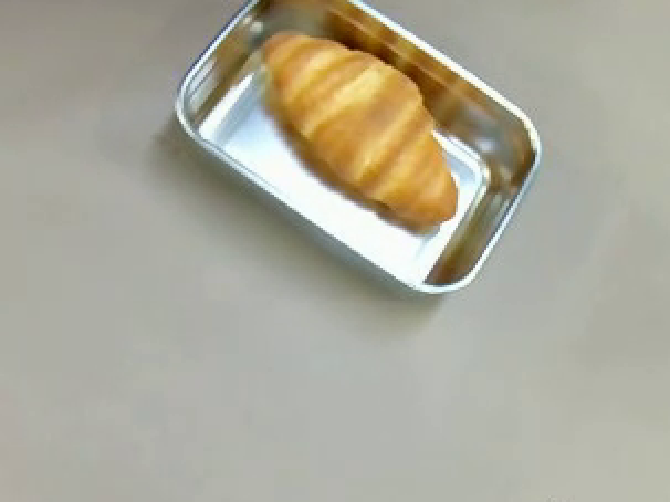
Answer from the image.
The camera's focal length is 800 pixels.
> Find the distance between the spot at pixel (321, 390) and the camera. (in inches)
Looks like 17.4 inches.
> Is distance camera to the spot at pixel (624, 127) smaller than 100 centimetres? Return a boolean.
True
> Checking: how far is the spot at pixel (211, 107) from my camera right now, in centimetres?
Its depth is about 46.2 centimetres.
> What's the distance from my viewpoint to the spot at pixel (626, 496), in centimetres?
Somewhere near 46.1 centimetres.
